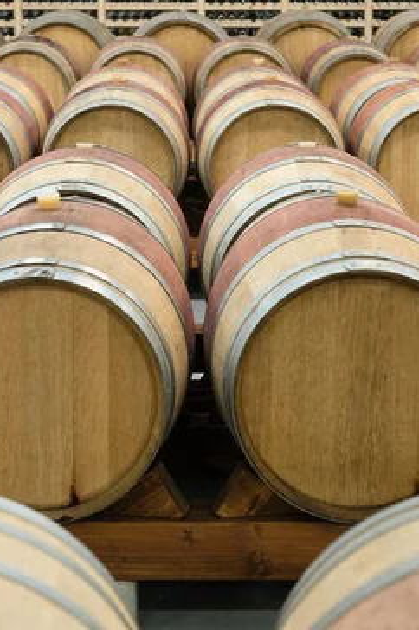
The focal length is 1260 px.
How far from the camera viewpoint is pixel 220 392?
310 cm

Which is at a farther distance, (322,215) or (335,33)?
(335,33)

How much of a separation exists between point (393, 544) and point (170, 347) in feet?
4.64

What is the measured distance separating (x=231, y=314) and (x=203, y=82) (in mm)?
4181

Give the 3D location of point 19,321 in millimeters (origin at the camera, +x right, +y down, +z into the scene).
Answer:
(-442, 14, 2935)

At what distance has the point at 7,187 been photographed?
12.9ft

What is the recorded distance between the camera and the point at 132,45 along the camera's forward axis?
7.17 meters

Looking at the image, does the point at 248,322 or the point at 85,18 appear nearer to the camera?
the point at 248,322

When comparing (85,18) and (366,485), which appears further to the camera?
(85,18)

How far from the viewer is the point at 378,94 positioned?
18.4 ft

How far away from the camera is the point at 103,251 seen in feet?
9.98

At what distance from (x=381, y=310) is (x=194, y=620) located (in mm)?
1058

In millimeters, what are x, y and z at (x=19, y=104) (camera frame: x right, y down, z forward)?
(-859, -952, 5730)

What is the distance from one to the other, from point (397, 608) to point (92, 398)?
154 cm

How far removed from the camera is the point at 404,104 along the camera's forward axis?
5.19 metres

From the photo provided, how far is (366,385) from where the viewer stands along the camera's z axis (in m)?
2.96

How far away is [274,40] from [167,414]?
5.77m

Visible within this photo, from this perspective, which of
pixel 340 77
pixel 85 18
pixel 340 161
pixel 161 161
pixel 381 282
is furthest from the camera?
pixel 85 18

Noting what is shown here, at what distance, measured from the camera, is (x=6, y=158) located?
17.2 ft

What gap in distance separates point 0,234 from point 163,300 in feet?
1.42

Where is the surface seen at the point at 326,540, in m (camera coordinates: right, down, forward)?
(0.29, 0.56, 3.14)

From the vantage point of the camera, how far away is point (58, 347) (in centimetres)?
295

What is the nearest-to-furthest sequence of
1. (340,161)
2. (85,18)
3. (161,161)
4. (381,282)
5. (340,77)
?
(381,282) → (340,161) → (161,161) → (340,77) → (85,18)
